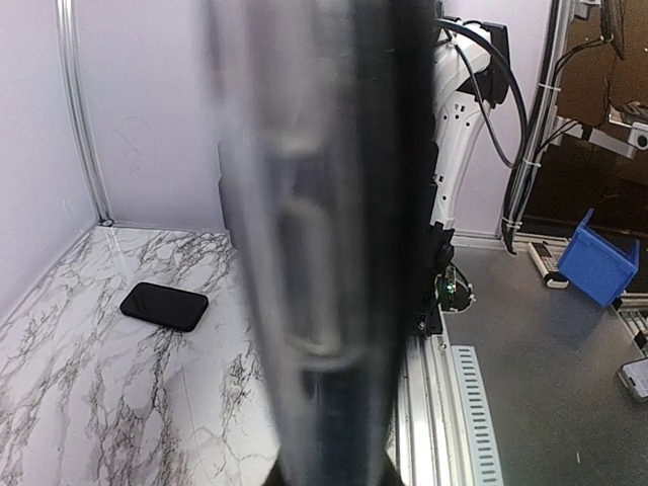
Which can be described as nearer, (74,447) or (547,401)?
(74,447)

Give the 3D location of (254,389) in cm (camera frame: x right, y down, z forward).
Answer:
(-9.8, 18.0, 41.1)

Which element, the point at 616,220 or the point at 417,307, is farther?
the point at 616,220

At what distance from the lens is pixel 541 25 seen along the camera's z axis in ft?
1.54

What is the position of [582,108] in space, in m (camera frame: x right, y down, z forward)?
(0.509, -0.285, 0.520)

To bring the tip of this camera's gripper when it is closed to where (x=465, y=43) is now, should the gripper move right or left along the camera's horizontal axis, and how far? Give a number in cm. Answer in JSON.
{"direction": "right", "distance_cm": 15.0}

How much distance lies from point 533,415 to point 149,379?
1.746 ft

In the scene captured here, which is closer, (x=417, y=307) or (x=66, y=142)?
(x=417, y=307)

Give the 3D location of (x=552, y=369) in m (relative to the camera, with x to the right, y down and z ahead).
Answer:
(0.347, 0.186, 0.436)

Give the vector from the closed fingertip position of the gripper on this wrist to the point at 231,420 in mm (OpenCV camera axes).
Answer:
(-122, 156, 278)

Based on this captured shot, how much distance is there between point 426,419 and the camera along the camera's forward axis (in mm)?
384

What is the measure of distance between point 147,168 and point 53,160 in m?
0.24

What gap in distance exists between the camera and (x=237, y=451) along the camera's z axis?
0.34 m

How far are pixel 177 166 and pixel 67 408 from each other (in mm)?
554

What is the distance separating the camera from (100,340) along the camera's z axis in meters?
0.45

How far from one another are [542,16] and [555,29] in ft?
0.12

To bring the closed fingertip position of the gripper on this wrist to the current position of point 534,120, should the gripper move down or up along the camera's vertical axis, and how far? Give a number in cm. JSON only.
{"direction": "up", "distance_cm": 31.0}

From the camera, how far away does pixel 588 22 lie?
0.42 meters

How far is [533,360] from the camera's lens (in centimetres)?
45.2

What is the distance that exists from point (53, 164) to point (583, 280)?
1.17 meters

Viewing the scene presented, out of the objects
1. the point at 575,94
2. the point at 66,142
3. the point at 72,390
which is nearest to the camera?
the point at 72,390

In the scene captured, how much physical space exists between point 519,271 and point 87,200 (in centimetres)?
103.4

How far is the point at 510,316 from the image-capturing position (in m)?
0.53

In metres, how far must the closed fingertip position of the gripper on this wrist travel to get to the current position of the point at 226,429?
0.34

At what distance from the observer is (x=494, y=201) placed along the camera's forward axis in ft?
2.29

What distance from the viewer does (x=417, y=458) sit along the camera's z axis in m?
0.34

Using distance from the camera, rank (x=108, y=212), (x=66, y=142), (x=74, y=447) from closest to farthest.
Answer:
(x=74, y=447), (x=66, y=142), (x=108, y=212)
